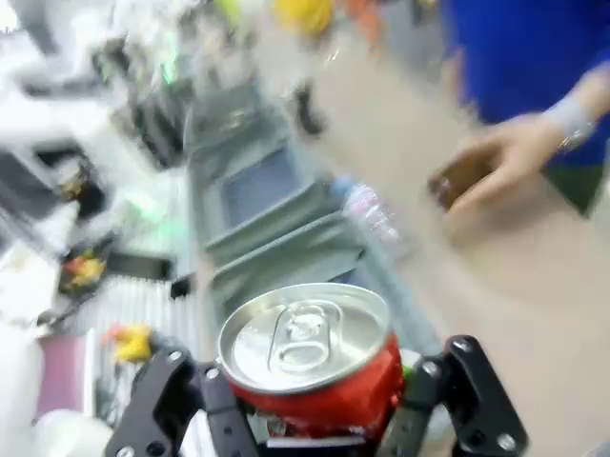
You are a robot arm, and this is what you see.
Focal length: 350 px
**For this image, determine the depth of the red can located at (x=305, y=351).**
9.6 cm.

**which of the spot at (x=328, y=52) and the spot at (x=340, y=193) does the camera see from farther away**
The spot at (x=328, y=52).

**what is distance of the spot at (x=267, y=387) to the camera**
8.7 cm.

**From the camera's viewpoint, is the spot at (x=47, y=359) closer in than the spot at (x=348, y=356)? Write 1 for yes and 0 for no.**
0

